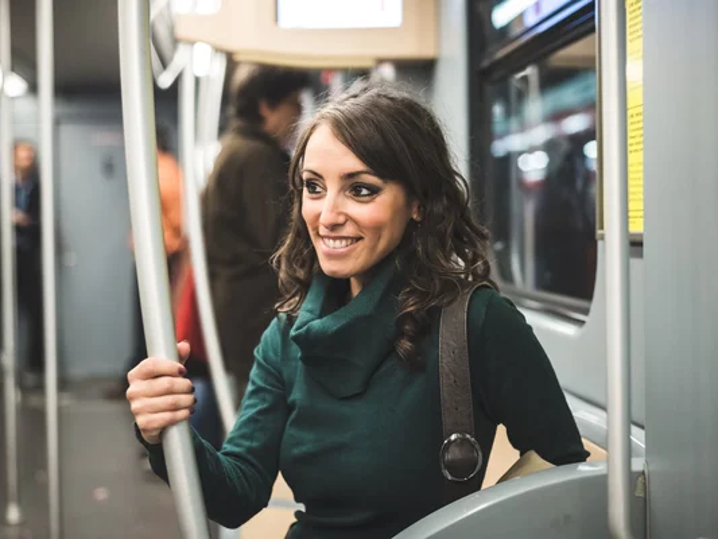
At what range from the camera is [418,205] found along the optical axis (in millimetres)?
1183

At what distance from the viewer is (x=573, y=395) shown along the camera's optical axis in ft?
4.55

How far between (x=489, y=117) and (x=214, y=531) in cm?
152

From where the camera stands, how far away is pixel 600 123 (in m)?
1.54

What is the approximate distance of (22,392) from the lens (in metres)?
6.47

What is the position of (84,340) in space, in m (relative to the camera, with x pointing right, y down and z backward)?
(-2.18, 0.56, -7.12)

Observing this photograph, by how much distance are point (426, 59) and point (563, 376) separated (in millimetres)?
983

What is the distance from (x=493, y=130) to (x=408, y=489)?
1336 millimetres

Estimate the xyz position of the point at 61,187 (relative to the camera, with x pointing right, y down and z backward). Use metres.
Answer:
(-2.37, -0.65, -7.13)

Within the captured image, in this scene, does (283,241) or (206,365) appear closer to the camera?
(283,241)

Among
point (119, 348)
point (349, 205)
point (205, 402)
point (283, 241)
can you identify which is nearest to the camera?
point (349, 205)

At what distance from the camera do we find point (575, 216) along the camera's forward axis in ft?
6.63

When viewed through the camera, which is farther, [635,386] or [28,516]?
[28,516]

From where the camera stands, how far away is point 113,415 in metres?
5.67

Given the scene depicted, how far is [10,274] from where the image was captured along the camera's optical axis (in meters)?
3.09

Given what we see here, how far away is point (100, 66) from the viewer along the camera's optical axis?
5913mm

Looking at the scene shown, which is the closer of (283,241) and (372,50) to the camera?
(283,241)

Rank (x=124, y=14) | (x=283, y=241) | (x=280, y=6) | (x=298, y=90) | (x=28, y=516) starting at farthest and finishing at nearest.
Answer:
(x=28, y=516) > (x=298, y=90) > (x=280, y=6) > (x=283, y=241) > (x=124, y=14)

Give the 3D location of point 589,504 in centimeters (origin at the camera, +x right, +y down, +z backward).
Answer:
(27, 27, -104)

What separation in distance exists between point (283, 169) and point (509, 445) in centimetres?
65

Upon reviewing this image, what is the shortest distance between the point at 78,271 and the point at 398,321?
21.1ft

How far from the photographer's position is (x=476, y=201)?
1363 millimetres

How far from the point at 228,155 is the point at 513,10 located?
81 centimetres
